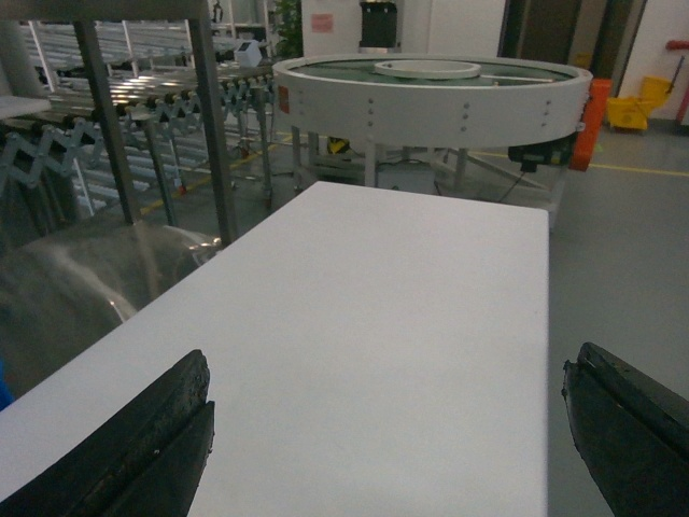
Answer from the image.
### closer one? pixel (509, 447) / pixel (53, 117)
pixel (509, 447)

### Relative to the camera, is pixel (212, 93) nearer than pixel (547, 254)?
No

### Who's farther from the camera here, pixel (272, 433) or pixel (137, 408)?
pixel (272, 433)

### Next, the distance between pixel (212, 93) and pixel (53, 117). Answer in m. No need to be exact. Leave out the unit.
0.77

